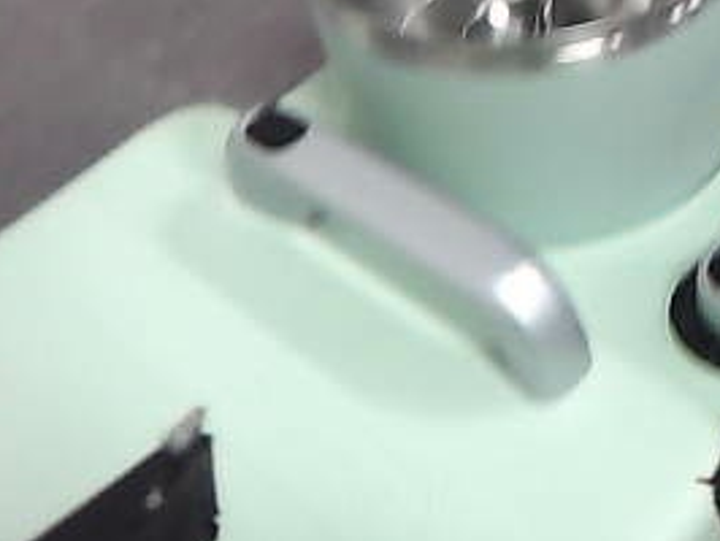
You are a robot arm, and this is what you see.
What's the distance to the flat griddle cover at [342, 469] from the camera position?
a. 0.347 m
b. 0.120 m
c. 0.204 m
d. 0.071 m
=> a. 0.347 m
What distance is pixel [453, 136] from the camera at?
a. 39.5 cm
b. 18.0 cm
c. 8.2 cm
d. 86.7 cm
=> a. 39.5 cm
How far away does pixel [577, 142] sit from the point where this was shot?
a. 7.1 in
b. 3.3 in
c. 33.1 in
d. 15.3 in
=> d. 15.3 in
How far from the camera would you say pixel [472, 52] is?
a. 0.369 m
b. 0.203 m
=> a. 0.369 m
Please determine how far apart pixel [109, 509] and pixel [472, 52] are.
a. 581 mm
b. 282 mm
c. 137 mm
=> b. 282 mm
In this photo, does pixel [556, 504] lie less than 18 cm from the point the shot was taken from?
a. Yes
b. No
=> b. No
